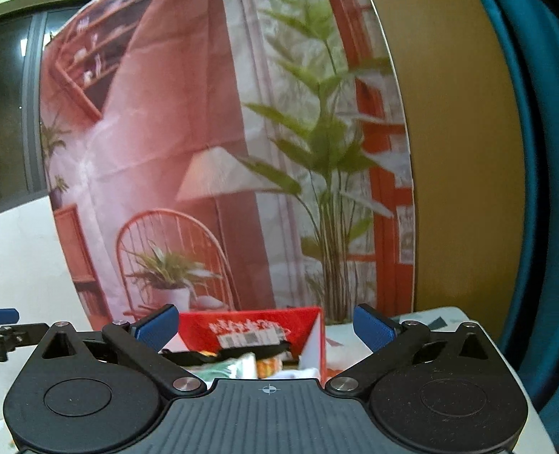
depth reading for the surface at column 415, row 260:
24.9 in
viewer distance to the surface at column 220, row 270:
29.1 in
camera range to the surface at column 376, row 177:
23.9 in
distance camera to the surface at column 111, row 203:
29.2 in
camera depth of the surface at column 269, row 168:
25.4 in
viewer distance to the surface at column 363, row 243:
25.6 in
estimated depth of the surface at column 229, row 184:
26.3 in
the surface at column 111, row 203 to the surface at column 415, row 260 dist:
36.0 in
